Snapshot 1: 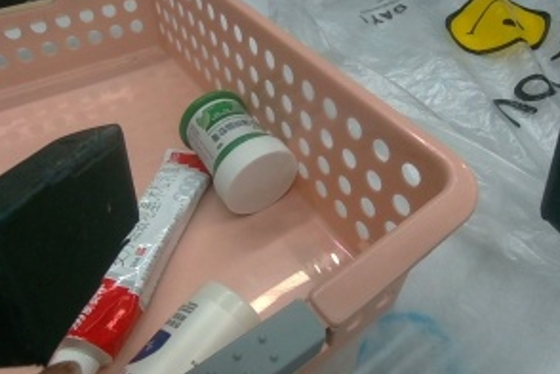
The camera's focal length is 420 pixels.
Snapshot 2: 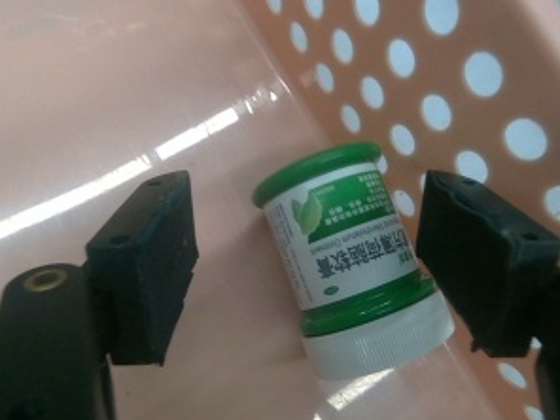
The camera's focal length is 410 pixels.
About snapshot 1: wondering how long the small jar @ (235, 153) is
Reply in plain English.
Roughly 6.5 cm at its longest.
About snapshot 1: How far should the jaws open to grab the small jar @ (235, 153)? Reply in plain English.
Approximately 3.3 cm.
